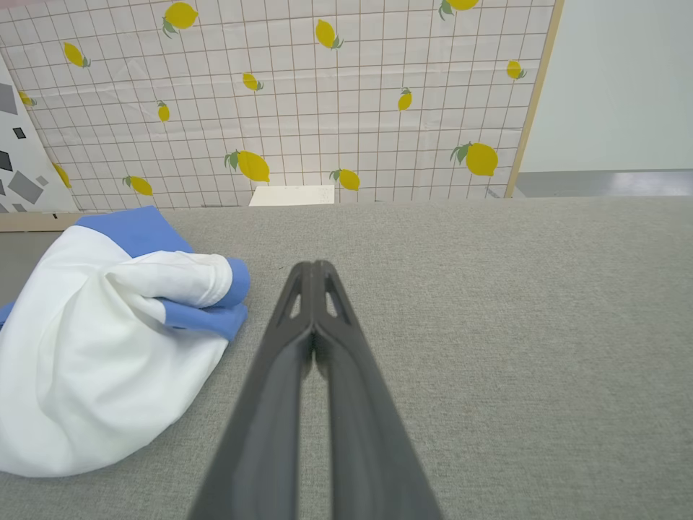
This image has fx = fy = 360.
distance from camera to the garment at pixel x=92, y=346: 0.165 meters
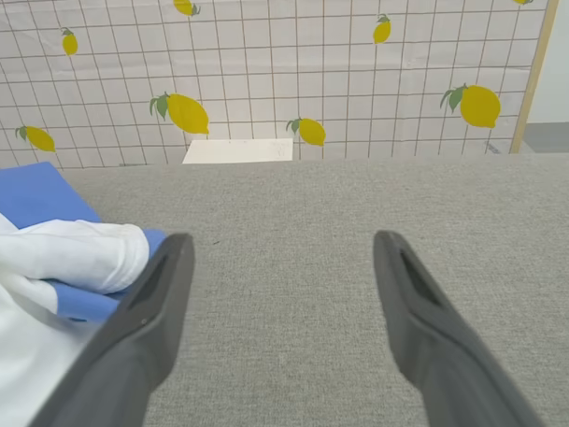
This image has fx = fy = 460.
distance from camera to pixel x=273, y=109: 0.922 meters
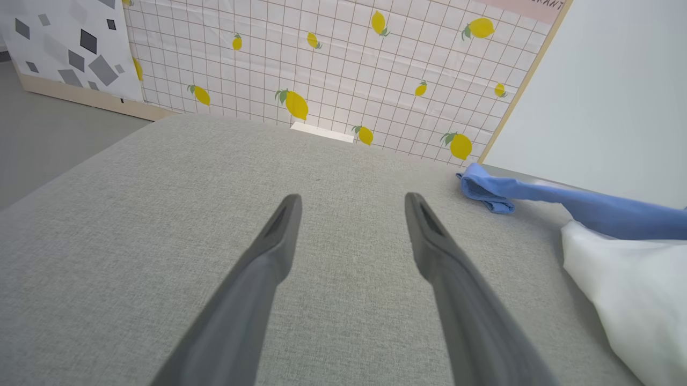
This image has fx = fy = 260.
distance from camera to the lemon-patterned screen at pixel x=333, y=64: 0.804 meters
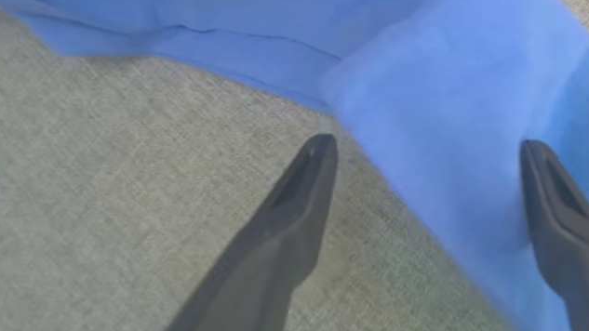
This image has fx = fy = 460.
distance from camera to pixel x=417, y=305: 0.132 meters
